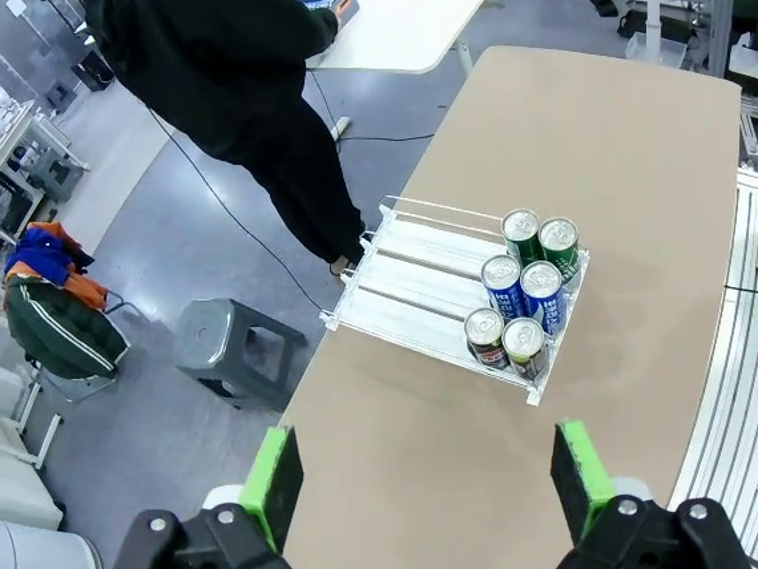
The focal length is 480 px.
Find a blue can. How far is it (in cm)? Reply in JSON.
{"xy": [500, 273], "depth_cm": 60.1}
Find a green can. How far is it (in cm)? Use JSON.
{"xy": [521, 224], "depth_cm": 62.5}
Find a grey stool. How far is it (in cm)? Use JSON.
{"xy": [214, 333], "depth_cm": 150.3}
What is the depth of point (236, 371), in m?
1.507
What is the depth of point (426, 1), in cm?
123.6
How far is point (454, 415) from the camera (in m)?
0.678
